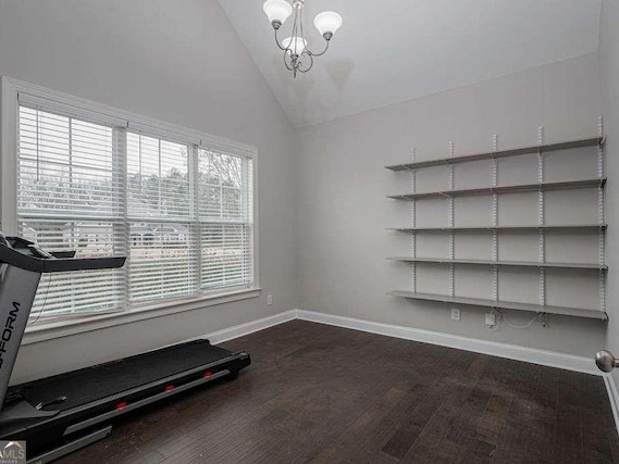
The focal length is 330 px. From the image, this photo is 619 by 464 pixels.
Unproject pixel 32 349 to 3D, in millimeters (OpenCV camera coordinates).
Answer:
(-2022, 856, 2335)

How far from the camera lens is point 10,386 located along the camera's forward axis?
218 cm

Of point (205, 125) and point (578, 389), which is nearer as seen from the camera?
point (578, 389)

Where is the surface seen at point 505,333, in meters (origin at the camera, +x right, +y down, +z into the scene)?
(1.96, 1.02, 3.29)

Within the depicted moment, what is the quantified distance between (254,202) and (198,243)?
94 cm

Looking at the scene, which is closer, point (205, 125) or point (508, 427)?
point (508, 427)

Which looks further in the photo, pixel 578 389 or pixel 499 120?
pixel 499 120

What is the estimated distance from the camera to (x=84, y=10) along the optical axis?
2.63 meters

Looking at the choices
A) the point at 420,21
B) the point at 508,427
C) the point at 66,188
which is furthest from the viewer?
the point at 420,21

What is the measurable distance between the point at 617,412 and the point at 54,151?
4429 millimetres

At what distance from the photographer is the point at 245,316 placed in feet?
13.1

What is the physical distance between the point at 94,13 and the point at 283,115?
95.4 inches

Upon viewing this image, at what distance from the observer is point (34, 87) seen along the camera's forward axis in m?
2.36

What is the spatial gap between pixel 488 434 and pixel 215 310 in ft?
8.95

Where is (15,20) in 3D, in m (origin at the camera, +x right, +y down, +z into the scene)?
(-2.10, -1.52, 2.29)

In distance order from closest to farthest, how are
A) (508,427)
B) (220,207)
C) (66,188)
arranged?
(508,427) → (66,188) → (220,207)

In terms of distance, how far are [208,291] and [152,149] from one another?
5.26 feet

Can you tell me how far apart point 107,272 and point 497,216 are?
3745mm

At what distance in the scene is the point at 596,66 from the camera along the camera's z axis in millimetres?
2886

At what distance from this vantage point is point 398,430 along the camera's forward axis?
2.08 metres

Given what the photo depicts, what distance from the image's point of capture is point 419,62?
3.49 m

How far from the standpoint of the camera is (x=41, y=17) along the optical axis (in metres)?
2.41

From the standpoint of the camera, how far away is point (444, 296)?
3575 millimetres
